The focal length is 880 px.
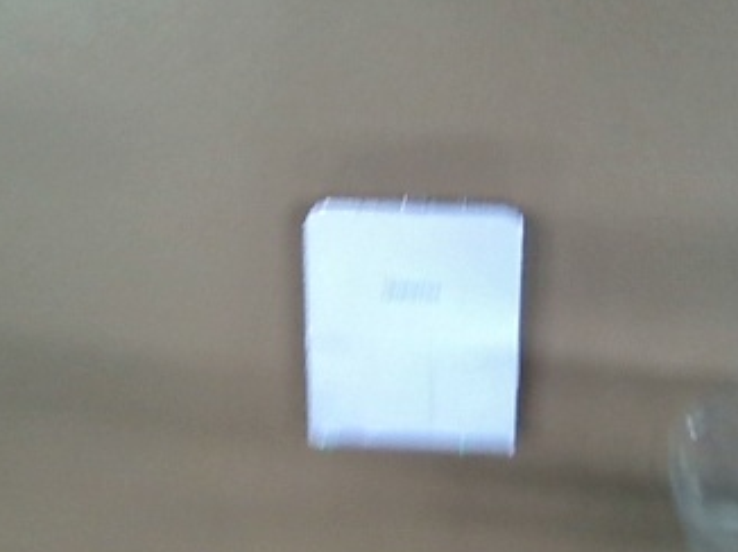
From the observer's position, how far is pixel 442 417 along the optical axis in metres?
0.317

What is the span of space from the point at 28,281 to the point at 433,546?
0.590 ft

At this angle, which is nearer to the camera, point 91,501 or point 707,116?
point 707,116

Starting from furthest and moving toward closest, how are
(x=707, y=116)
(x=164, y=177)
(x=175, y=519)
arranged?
(x=175, y=519) → (x=164, y=177) → (x=707, y=116)

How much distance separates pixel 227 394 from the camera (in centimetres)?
32.6

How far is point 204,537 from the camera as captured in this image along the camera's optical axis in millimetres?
337

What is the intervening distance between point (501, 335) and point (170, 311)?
12.0 cm

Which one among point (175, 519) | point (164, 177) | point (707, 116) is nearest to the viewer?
point (707, 116)

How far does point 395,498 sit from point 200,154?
14.4cm

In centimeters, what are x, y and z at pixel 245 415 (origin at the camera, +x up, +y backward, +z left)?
(-5.2, -32.7, 4.5)

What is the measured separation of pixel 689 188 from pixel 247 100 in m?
0.155

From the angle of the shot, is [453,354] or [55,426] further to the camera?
[55,426]

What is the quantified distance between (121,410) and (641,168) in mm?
209

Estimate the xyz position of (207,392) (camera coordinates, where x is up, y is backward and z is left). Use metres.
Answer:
(-0.044, -0.327, 0.060)

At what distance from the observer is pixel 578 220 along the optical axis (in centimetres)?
30.4

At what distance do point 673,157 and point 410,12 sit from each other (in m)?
0.102

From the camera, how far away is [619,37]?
293 millimetres

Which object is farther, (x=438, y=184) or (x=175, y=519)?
(x=175, y=519)

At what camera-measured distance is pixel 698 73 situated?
292 mm

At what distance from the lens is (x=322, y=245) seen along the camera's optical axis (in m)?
0.310

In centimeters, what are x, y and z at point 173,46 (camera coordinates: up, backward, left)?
(7.8, -30.8, 6.6)

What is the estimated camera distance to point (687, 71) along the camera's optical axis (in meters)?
0.292

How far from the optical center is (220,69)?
1.011 feet
